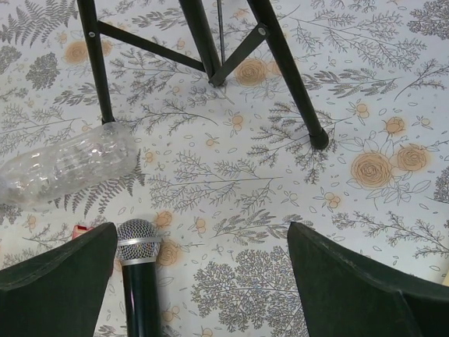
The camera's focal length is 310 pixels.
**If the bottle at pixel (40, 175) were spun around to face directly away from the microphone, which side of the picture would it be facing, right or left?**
left

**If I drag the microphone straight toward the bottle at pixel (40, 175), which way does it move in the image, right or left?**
left

